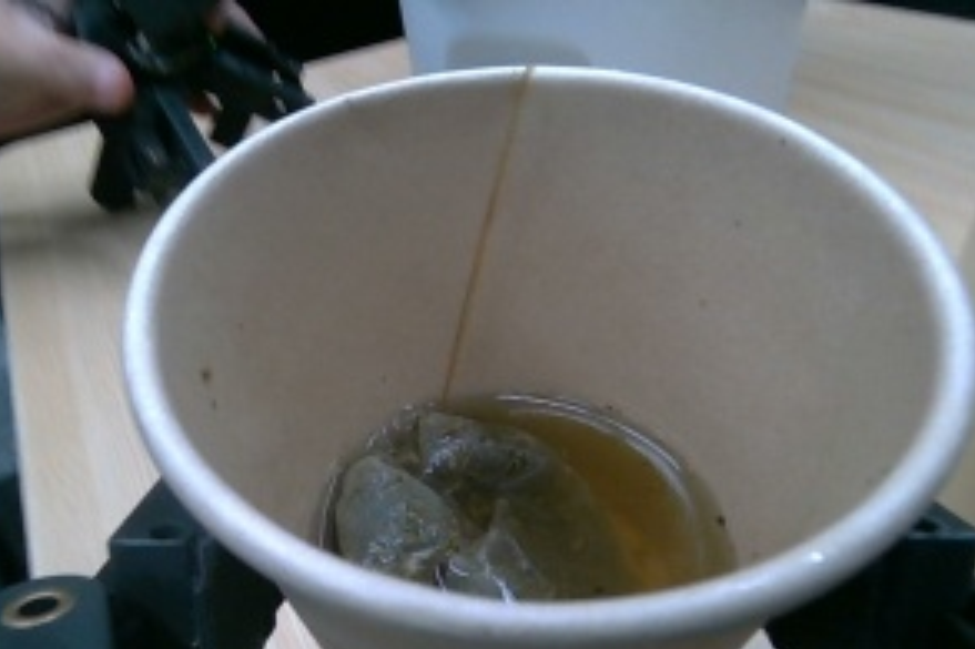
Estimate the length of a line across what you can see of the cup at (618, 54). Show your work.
Actual size ≈ 16.8 cm
Edges: (410, 54), (793, 54)
Size in the image = 793 - 410 = 383 px
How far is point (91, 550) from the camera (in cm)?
20.8
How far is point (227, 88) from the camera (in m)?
0.34
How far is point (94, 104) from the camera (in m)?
0.30
